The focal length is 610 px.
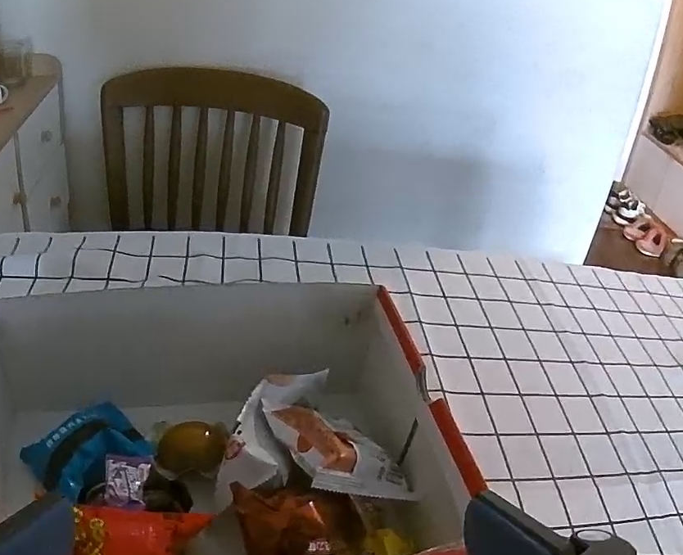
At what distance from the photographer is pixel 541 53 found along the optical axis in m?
1.19

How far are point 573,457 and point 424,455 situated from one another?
18.2cm

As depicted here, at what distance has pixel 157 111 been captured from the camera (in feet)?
3.67

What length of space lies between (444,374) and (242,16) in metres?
0.84

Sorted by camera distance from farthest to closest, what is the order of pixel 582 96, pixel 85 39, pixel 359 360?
pixel 582 96, pixel 85 39, pixel 359 360

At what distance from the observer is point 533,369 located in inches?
21.19

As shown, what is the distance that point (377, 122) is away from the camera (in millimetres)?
1230

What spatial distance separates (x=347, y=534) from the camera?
1.028 feet

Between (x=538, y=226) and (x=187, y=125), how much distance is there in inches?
33.07

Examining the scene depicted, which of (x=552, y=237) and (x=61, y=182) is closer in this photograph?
(x=61, y=182)

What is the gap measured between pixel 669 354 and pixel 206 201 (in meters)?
0.91

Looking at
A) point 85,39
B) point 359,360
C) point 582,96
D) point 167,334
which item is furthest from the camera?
point 582,96

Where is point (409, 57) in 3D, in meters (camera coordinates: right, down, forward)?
(0.141, -0.438, 1.165)

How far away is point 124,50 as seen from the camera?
1060 millimetres

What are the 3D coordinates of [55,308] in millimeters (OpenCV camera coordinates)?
(-181, 17, 361)

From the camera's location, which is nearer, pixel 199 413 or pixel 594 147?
pixel 199 413

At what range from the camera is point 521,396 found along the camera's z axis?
0.51 metres

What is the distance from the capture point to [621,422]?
19.62 inches

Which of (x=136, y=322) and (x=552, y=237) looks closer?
(x=136, y=322)

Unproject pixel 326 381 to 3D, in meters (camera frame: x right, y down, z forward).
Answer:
(-0.011, 0.077, 0.454)

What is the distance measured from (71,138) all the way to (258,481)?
1.02 m

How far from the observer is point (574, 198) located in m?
1.41

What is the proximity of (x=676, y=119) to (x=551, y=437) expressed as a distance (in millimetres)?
2820
